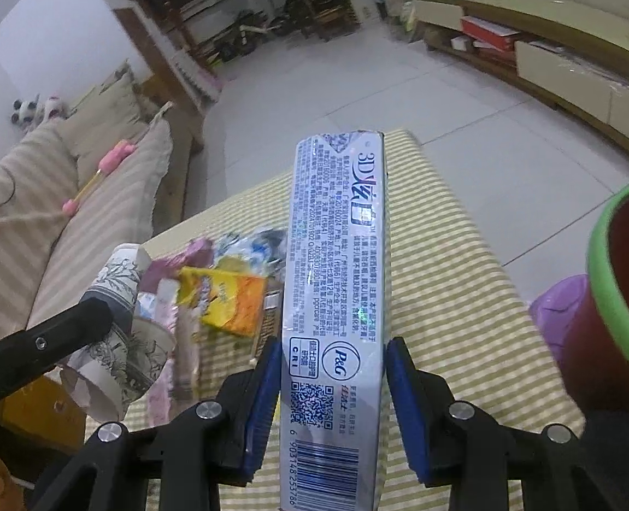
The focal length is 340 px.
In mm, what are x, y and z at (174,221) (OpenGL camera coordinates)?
(-501, 123, -1128)

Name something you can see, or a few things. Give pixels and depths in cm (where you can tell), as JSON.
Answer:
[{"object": "long toothpaste box", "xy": [335, 311], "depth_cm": 10.8}, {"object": "striped sofa", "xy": [43, 204]}]

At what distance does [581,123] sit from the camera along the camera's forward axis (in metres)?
0.901

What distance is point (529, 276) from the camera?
0.696 metres

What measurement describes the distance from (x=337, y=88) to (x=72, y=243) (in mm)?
1570

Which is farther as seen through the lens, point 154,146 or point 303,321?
point 154,146

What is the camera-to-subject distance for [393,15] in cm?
234.7

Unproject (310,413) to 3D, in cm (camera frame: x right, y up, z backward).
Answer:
(-0.2, -5.3, -10.4)

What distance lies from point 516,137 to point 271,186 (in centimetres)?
97.6

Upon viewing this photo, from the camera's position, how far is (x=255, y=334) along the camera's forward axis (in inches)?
11.41

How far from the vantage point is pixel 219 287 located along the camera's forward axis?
0.336m

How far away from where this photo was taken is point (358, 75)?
1801 millimetres

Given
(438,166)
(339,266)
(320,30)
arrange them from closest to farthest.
(339,266)
(438,166)
(320,30)

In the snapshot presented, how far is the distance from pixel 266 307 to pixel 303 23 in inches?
138.26

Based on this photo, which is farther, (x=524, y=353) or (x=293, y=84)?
(x=293, y=84)

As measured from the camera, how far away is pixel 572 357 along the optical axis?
0.302m

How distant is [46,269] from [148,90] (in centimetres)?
118.9

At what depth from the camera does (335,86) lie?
180.6cm
